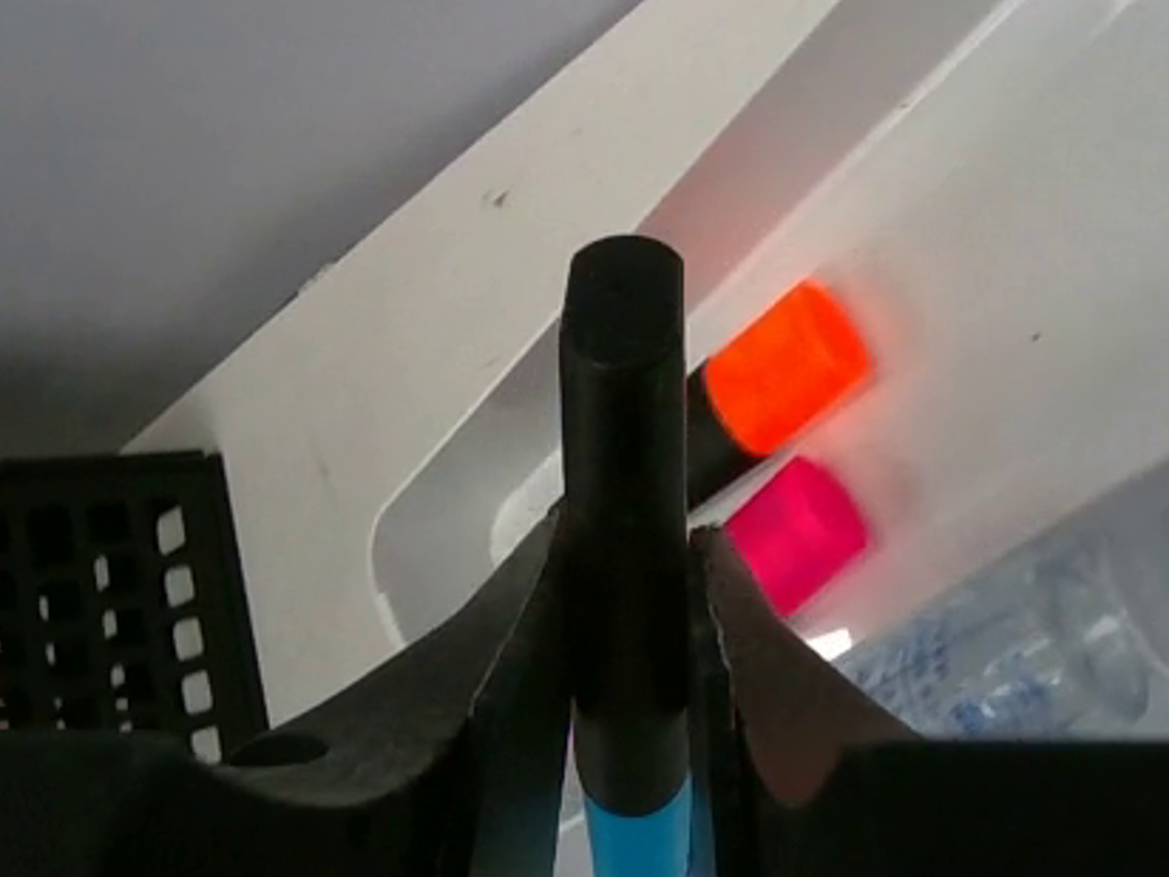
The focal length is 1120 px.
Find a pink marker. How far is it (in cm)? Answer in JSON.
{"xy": [798, 534], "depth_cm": 23.5}
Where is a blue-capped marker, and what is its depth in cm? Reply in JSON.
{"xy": [622, 469], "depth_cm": 11.4}
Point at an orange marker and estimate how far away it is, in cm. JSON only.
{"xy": [784, 373], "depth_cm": 23.8}
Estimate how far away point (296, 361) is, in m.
0.41
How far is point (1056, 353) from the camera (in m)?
0.21
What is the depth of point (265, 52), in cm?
27.7
